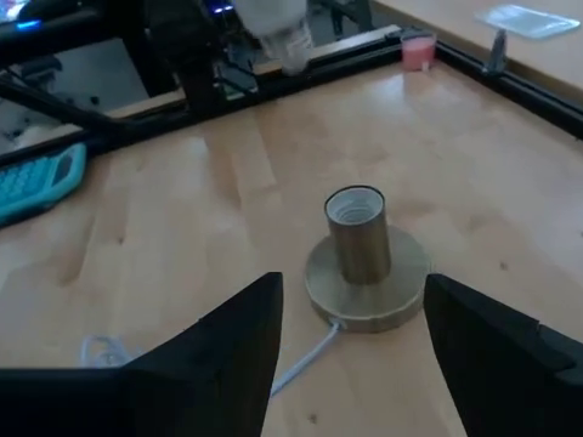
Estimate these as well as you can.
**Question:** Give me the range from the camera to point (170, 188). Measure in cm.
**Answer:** about 49.1cm

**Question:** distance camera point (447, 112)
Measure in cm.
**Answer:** about 47.4cm

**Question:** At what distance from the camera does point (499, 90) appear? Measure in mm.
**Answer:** about 473mm

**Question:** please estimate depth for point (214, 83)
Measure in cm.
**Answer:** about 59.6cm

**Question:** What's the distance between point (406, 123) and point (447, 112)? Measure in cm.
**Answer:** about 5.2cm

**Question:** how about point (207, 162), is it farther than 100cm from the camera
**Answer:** no

